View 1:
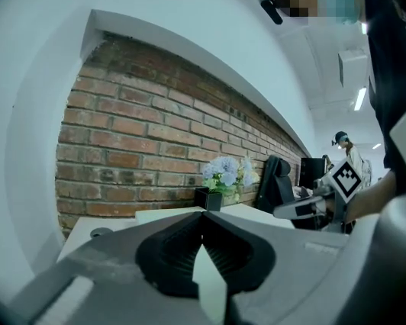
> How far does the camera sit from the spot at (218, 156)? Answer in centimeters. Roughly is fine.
57
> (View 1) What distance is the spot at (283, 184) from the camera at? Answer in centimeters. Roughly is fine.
76
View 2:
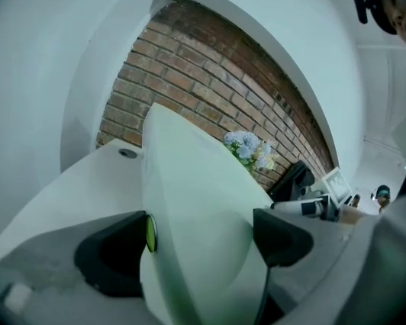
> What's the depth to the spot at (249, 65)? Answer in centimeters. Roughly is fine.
41
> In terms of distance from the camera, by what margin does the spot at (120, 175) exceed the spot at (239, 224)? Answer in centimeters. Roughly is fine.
16
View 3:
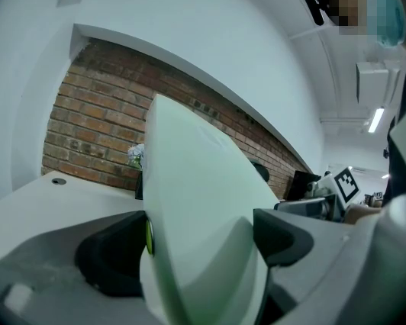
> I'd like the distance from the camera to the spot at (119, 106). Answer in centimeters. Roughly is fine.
42
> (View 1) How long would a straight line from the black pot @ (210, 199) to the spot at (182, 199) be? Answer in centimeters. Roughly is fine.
12
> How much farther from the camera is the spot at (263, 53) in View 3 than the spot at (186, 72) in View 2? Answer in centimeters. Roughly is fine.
24
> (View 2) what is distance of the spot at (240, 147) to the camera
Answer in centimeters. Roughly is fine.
37
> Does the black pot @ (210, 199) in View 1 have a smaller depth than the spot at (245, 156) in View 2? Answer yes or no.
No.
